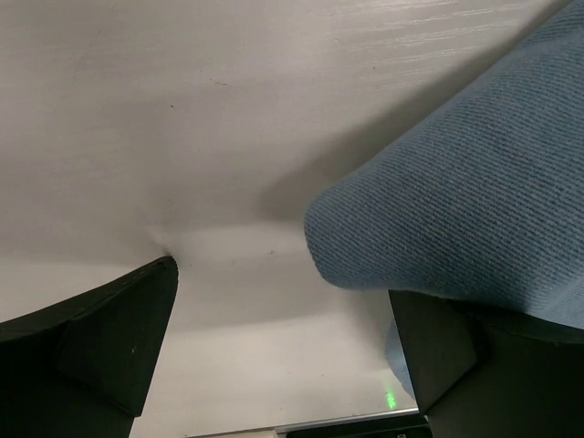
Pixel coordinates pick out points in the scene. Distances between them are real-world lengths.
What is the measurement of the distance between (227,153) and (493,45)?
8.5cm

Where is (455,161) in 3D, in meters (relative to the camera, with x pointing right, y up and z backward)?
(0.040, 0.015, -0.089)

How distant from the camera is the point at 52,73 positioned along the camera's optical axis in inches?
3.76

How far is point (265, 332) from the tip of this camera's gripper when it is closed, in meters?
0.06

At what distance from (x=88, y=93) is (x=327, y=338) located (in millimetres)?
166

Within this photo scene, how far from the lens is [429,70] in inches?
4.11

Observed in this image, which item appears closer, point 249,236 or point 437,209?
point 437,209

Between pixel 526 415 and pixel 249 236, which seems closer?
pixel 526 415

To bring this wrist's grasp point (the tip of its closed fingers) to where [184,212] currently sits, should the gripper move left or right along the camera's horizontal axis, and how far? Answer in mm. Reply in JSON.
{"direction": "left", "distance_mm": 35}

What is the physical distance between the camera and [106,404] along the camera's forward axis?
0.313 ft

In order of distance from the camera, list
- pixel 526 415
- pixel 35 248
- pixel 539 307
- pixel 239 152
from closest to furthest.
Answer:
pixel 526 415 < pixel 539 307 < pixel 239 152 < pixel 35 248

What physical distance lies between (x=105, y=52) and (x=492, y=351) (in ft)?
0.39

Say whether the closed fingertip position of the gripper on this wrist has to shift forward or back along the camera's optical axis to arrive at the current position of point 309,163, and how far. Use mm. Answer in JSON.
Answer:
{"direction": "back", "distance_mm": 26}

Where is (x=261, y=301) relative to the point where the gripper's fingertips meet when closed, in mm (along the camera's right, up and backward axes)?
(-10, -22, -25)

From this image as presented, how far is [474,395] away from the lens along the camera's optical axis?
0.262 feet

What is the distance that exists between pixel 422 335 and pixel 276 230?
0.07 m

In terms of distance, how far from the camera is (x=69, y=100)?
101 millimetres

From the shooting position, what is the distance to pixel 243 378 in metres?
0.23

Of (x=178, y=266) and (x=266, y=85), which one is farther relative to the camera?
(x=178, y=266)

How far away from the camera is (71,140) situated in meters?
0.11

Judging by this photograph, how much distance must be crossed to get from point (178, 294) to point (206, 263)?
1.03 inches

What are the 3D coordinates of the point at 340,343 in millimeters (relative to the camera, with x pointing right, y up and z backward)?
(27, -70, -210)

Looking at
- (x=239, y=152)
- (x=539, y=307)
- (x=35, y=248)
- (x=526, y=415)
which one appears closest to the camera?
(x=526, y=415)

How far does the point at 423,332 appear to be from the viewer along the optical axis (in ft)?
0.36

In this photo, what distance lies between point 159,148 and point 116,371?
2.68 inches

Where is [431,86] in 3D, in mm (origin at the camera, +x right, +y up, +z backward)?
(41, 42, -108)

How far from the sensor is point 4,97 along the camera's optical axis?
0.10 m
